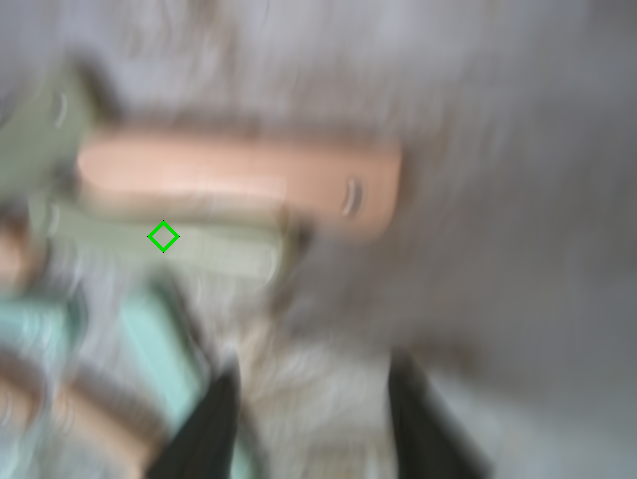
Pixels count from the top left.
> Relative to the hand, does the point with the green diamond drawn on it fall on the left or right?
Left.
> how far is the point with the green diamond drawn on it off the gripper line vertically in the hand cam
Up by 0.036 m.
